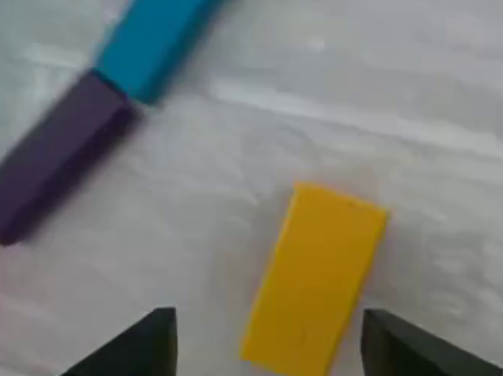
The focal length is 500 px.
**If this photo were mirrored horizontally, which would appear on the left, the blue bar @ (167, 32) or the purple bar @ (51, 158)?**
The blue bar.

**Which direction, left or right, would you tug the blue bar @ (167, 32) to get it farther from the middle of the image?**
Left.

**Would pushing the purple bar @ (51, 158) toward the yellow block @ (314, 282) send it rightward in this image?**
Yes.

